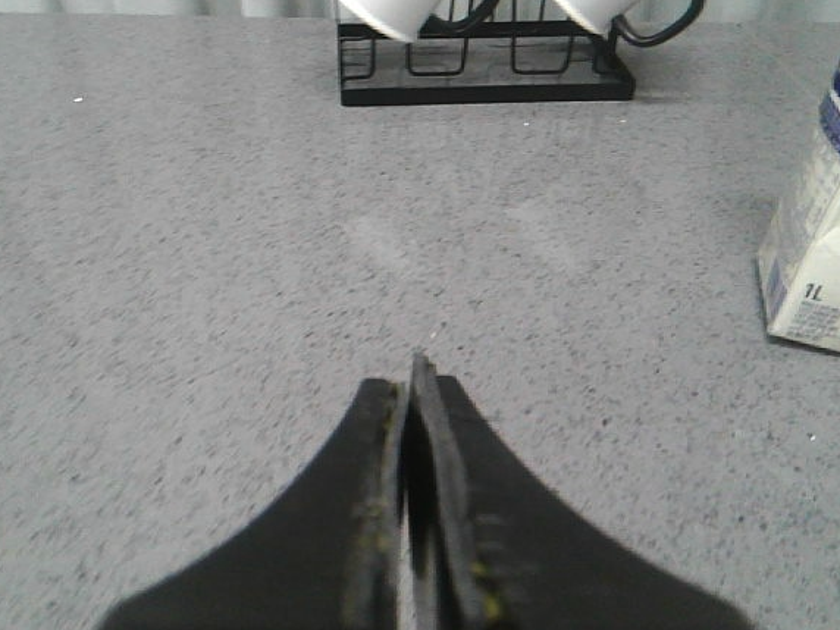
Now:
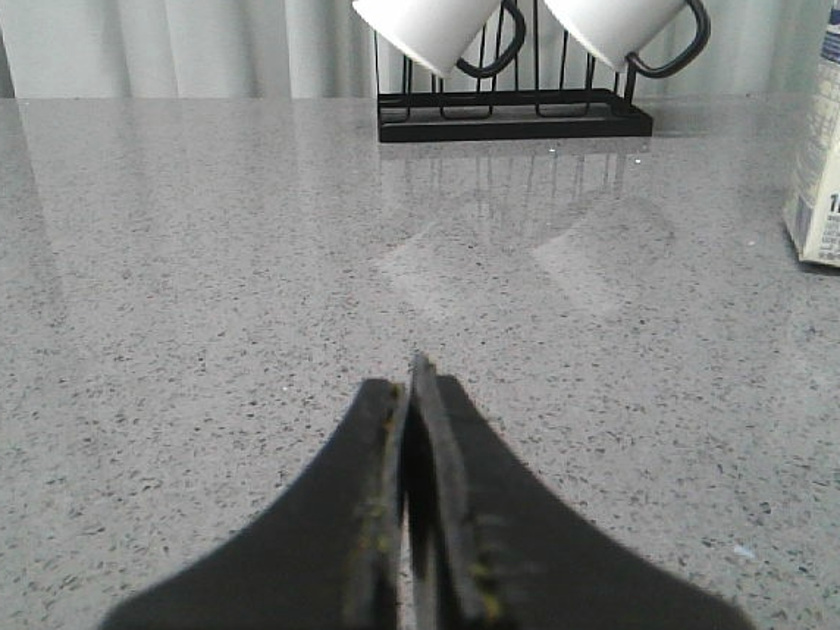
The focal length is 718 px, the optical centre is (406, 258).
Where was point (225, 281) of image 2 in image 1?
[174, 352]
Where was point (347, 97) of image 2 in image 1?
[306, 17]
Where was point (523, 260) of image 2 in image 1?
[487, 319]
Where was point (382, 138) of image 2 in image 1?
[344, 100]
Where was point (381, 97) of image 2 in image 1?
[342, 32]
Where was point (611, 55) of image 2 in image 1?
[595, 19]
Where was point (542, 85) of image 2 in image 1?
[520, 11]
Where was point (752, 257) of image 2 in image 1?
[720, 317]
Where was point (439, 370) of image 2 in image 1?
hidden
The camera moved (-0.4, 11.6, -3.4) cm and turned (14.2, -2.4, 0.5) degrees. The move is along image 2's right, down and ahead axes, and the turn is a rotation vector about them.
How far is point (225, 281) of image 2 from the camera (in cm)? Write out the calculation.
In image 1: (174, 352)
Lens distortion: small
Without the rotation = (174, 352) rotated by (-14.2, 2.4, -0.5) degrees = (194, 543)
Parallax in y = 543 - 281 = 262 px
Pixels from centre = 543 - 258 = 285 px
Depth = (focal length · move down - pixels from centre · move ahead) / parallax = (718 · 11.6 - 285 · (-3.4)) / 262 = (8328.8 - (-969)) / 262 = 9297.8 / 262 = 35.5 cm
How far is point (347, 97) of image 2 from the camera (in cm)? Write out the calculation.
In image 1: (306, 17)
Lens distortion: small
Without the rotation = (306, 17) rotated by (-14.2, 2.4, -0.5) degrees = (340, 205)
Parallax in y = 205 - 97 = 108 px
Pixels from centre = 205 - 258 = -53 px
Depth = (focal length · move down - pixels from centre · move ahead) / parallax = (718 · 11.6 - (-53) · (-3.4)) / 108 = (8328.8 - 180.2) / 108 = 8148.6 / 108 = 75.5 cm
